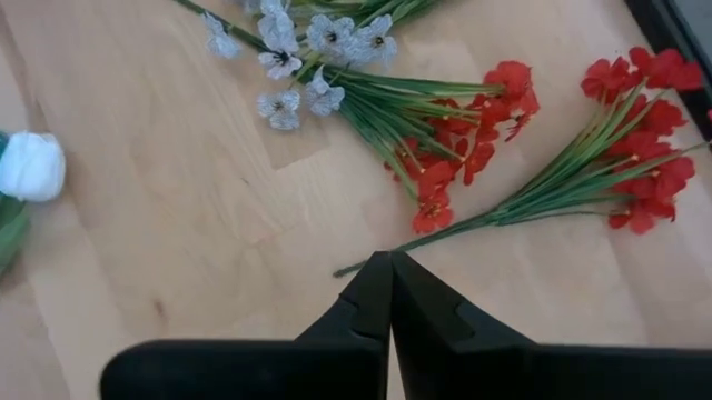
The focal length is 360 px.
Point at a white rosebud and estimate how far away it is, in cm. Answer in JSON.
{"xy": [33, 155], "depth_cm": 23.8}
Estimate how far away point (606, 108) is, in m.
0.297
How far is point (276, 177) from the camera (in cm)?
27.4
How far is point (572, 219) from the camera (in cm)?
28.8
